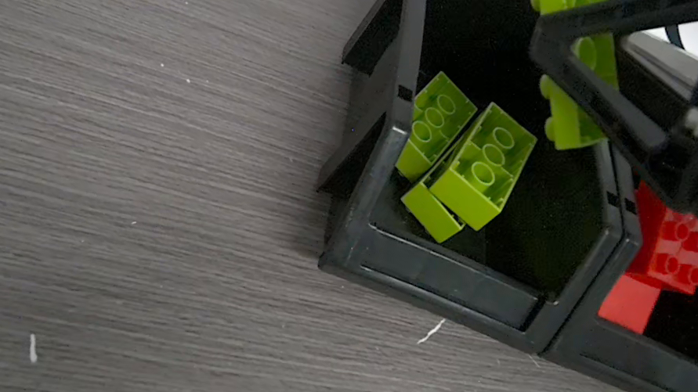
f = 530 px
Query: Looking at the picture, what's the actual width of the green brick located at (486, 167) in centimetres?
Result: 3cm
Query: Estimate the distance between the camera and the green brick located at (486, 167). Answer in centimetres.
Result: 27cm
Query: Please give distance of the red studded plastic brick located at (678, 239) from the green brick located at (486, 167). Answer in centimetres.
Result: 10cm
Query: Report the depth value at the red studded plastic brick located at (678, 239). Answer in centimetres.
Result: 26cm
